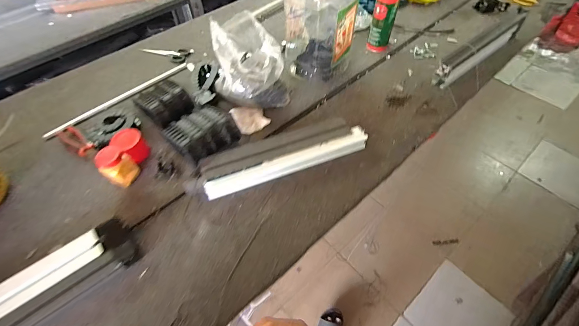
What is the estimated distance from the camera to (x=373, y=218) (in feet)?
5.77

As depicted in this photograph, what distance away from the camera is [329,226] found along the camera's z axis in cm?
58.8

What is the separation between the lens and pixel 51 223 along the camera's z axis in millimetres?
606

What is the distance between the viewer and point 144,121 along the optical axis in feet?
2.54

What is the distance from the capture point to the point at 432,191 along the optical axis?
6.094 ft

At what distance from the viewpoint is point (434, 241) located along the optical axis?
1.73 m

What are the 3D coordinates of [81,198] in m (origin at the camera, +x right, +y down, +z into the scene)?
(-0.468, 0.079, 0.640)

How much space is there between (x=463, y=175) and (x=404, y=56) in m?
1.44

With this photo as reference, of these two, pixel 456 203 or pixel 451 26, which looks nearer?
pixel 451 26

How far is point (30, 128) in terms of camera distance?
762 mm

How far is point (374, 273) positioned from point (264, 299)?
25.59 inches

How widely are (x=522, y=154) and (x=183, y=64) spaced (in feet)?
8.27

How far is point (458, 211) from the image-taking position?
6.024 ft

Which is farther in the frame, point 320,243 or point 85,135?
point 320,243

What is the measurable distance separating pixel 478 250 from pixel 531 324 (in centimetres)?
41.2

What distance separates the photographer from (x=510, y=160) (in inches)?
85.19

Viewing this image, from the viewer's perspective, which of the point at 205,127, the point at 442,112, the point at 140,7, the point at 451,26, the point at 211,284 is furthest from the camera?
the point at 140,7

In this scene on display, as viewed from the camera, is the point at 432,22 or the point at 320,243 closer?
the point at 432,22

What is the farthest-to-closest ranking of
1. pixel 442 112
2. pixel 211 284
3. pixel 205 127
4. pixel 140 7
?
pixel 140 7 → pixel 442 112 → pixel 205 127 → pixel 211 284

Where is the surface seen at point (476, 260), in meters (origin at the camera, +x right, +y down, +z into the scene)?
(1.103, 0.574, 1.677)

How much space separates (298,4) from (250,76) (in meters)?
0.23

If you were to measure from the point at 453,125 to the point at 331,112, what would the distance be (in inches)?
66.06

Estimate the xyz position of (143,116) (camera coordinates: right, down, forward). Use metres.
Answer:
(-0.399, -0.127, 0.778)
